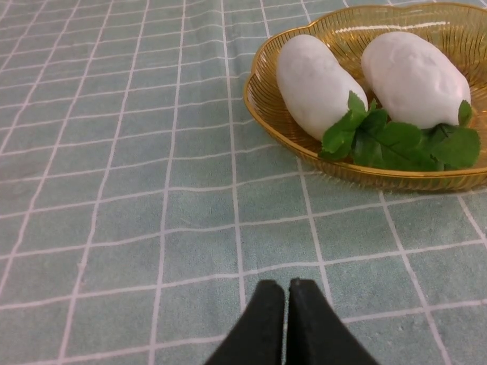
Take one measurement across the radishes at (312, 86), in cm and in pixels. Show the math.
Physical size ≈ 4.8 cm
Edge pixels: (286, 107), (340, 65)
Size in pixels = √((340 - 286)² + (107 - 65)²) = 68 px
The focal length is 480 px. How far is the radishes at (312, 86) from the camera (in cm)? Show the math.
Depth = focal length · physical size / size in pixels = 480 · 4.8 / 68 = 33.9 cm
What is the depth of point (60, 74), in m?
0.49
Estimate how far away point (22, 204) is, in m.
0.34
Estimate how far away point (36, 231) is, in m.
0.32
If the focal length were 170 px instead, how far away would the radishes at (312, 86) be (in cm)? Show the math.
Depth = focal length · physical size / size in pixels = 170 · 4.8 / 68 = 12.0 cm
